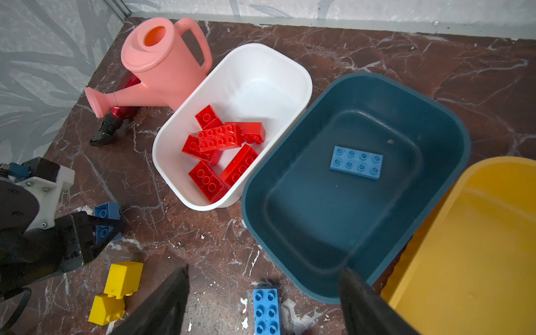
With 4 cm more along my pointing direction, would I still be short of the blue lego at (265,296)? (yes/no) Yes.
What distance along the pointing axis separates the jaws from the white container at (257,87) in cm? 31.6 cm.
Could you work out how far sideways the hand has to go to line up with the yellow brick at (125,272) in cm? 20.2 cm left.
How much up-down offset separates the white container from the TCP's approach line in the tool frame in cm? 5.6 cm up.
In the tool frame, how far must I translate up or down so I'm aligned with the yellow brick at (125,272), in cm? 17.1 cm down.
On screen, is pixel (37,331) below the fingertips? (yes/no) Yes.
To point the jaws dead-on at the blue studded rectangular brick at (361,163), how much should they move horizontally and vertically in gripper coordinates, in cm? 14.2 cm right / 2.4 cm down.
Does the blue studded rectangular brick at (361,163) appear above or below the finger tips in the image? Above.
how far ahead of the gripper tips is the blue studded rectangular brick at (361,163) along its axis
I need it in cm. 17.3 cm.
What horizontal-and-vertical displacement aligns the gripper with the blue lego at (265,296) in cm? 0.7 cm right / 15.6 cm down.
